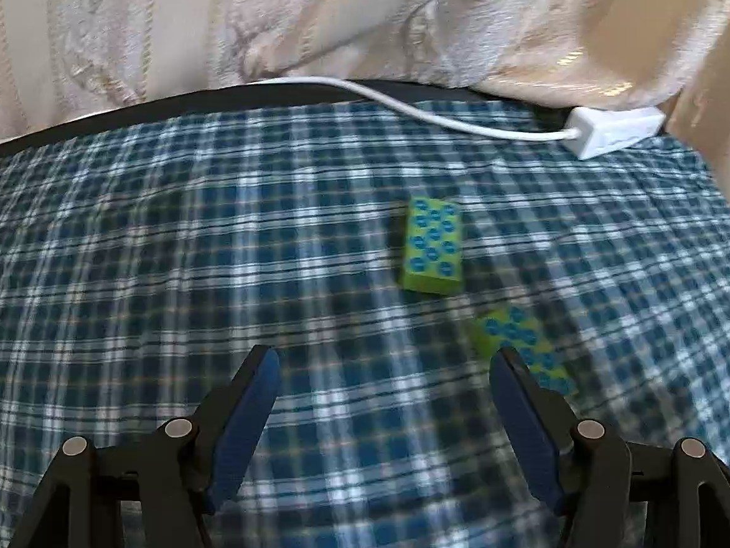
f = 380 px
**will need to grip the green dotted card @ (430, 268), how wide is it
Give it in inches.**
1.3 inches

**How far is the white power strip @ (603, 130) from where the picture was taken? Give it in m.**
0.307 metres

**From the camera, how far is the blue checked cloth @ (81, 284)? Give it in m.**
0.181 metres

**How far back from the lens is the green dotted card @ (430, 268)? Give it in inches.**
8.0 inches

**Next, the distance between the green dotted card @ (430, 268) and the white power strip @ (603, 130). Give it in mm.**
244 millimetres

